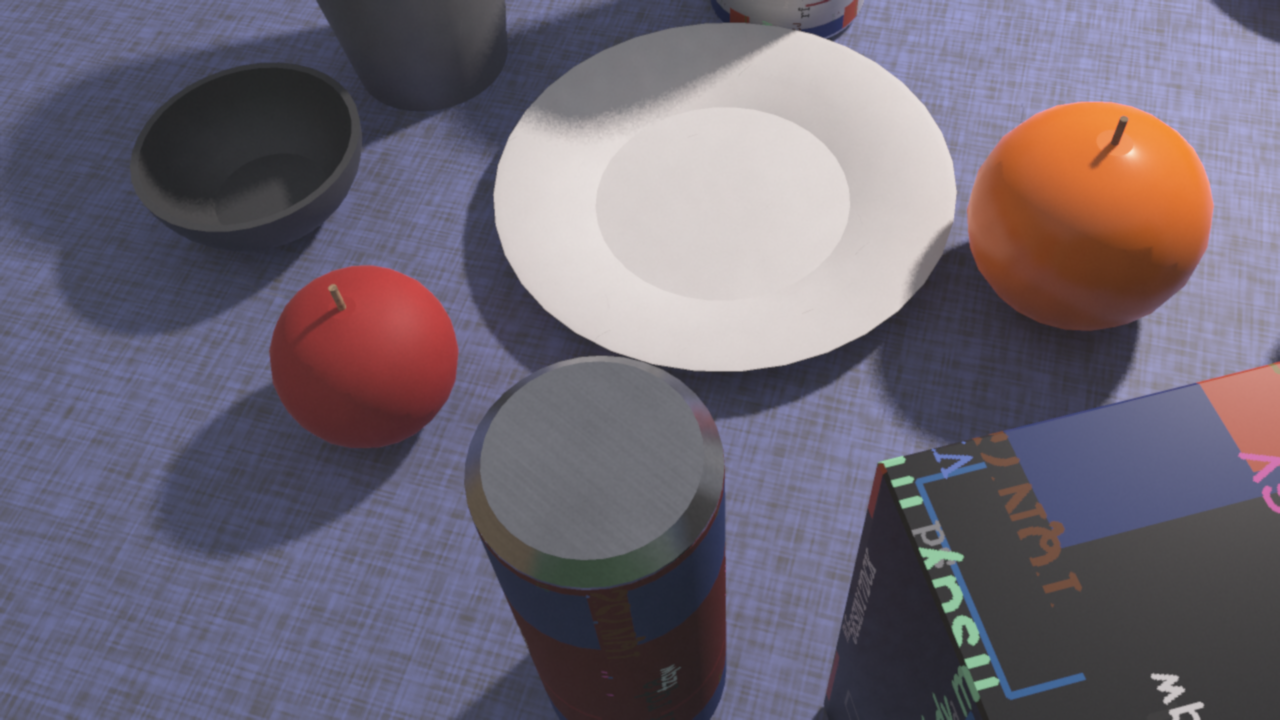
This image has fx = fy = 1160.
[request] Looking at this photo, is the can at <608, 536> or the plate at <725, 197> farther from where the picture was taken? Tell me briefly.
[reply] I think the plate.
[request] What is the direct line distance between the can at <608, 536> and the bowl at <249, 156>? Measure in millimetres. Tell me briefly.
[reply] Looks like 307 mm.
[request] If I'm looking through this camera, how far away is the surface at <1070, 296>? Measure in millimetres. Tell me briefly.
[reply] Looks like 360 mm.
[request] Which sits further from the lens, the surface at <6, 160> or the surface at <980, 639>? Tell me briefly.
[reply] The surface at <6, 160> sits farther back.
[request] Could you figure out which of the bowl at <249, 156> and the surface at <1140, 514> is farther away? Tell me briefly.
[reply] The bowl at <249, 156>.
